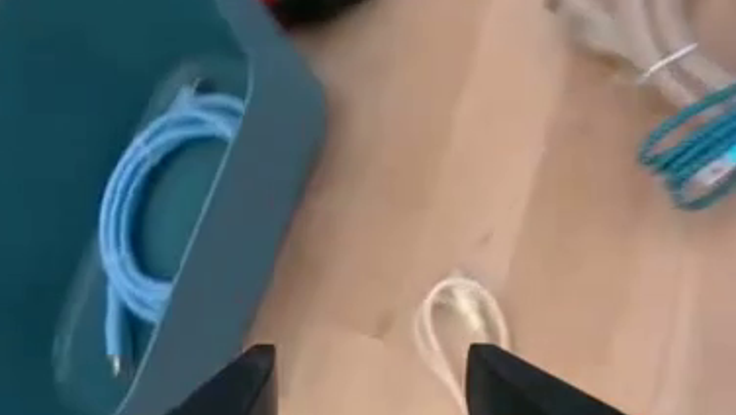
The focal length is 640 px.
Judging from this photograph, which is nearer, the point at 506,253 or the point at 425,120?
the point at 506,253

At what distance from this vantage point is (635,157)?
27.3cm

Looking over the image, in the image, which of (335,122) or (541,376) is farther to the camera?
(335,122)

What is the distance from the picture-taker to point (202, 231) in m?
0.280

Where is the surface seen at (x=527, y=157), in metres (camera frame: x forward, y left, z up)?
(0.296, -0.071, 0.022)

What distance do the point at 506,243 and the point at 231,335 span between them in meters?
0.145

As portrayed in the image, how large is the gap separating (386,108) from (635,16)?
0.410 feet

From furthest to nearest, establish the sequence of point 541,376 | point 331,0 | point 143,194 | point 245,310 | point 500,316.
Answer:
1. point 143,194
2. point 331,0
3. point 245,310
4. point 500,316
5. point 541,376

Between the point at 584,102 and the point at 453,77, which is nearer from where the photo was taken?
the point at 584,102

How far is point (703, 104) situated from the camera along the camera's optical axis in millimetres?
230

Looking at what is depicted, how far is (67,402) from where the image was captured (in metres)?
0.383

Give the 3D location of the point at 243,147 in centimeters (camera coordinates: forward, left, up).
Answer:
(29.0, 5.7, 2.7)

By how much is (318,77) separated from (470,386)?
0.959 feet

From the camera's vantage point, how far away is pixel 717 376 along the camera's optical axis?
0.233 meters

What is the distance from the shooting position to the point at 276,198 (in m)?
0.327

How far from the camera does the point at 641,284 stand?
0.255 meters

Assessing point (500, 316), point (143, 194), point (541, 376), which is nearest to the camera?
point (541, 376)

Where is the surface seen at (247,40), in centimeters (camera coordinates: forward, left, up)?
(27.9, 5.3, 7.3)

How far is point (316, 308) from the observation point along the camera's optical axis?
1.063 ft

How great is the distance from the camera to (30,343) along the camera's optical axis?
1.308 feet

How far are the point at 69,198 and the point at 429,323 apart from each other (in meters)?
0.269

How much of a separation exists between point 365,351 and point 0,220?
9.91 inches

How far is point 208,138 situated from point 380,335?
0.178 m
